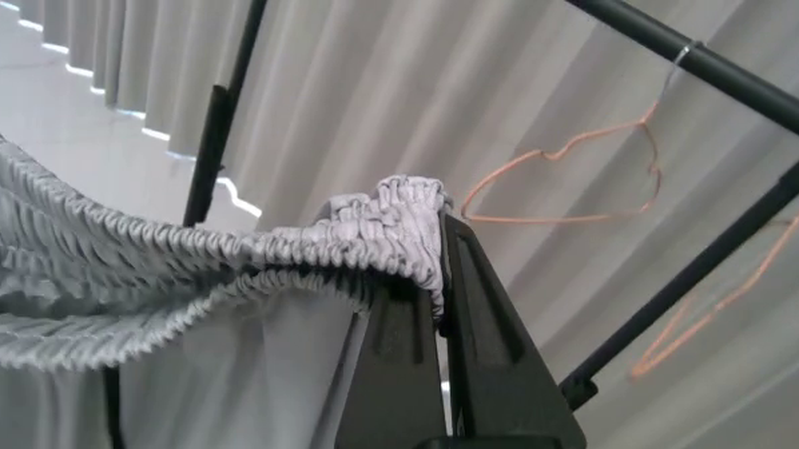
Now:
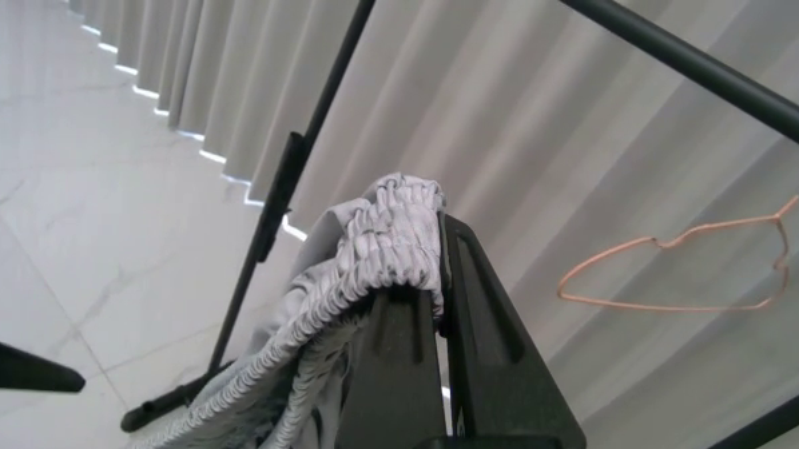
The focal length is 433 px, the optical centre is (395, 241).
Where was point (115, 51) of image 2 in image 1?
[40, 29]
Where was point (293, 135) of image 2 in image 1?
[216, 88]
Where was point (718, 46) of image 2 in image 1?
out of view
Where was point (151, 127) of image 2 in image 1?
[87, 105]
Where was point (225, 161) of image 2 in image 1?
[168, 138]
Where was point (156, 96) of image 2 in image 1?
[91, 74]
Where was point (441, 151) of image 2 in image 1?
[381, 110]
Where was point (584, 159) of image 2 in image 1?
[514, 107]
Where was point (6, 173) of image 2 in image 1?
out of view
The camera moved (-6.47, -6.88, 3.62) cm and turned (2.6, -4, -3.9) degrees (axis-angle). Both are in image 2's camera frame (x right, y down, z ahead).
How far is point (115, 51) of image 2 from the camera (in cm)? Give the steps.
Same point in image 1: (40, 29)
Lens distortion: small
Corrected for the turn = (40, 29) rotated by (-2.6, 4, 3.9) degrees = (108, 42)
Parallax in y = 42 − 51 = -9 px, too small to triangulate
Depth by eye ≈ 213.3 cm
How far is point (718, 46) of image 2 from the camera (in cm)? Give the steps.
Same point in image 1: out of view, so can't triangulate
Depth by eye ≈ 88.7 cm
